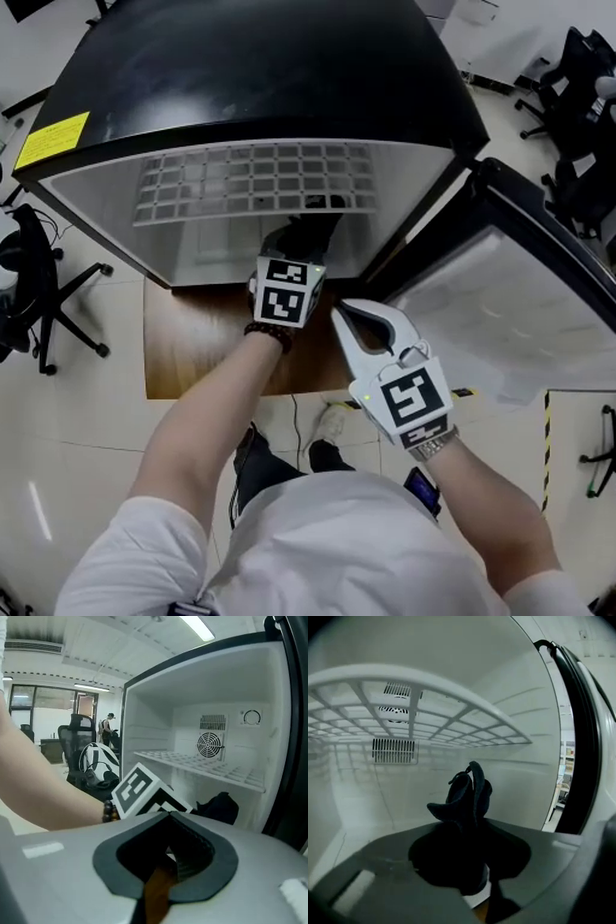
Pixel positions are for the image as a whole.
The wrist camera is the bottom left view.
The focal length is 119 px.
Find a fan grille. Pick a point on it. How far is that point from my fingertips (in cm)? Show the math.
Where the fingertips would meet: pixel (163, 809), depth ≈ 10.7 cm
Fan grille: pixel (209, 745), depth ≈ 37.1 cm
Ahead = object depth − fingertip depth = 37.1 − 10.7 = 26.4 cm
Right of the fingertips ≈ 13.3 cm
Down from the fingertips ≈ -8.1 cm
Distance = √(ahead² + right² + down²) = √(26.4² + 13.3² + (-8.1)²) = 30.7 cm
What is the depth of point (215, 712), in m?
0.36
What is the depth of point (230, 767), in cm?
29.0
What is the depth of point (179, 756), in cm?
39.3
